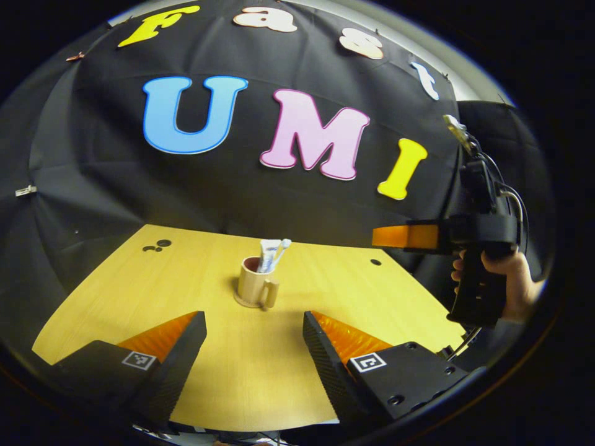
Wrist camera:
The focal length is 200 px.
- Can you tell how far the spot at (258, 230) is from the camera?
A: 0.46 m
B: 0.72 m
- B
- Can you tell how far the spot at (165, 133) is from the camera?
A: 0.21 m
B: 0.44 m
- B
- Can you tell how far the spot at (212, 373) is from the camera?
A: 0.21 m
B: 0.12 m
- A
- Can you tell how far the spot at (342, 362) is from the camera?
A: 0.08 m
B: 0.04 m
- A
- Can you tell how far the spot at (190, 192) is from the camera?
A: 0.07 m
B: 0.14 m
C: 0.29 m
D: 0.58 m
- D
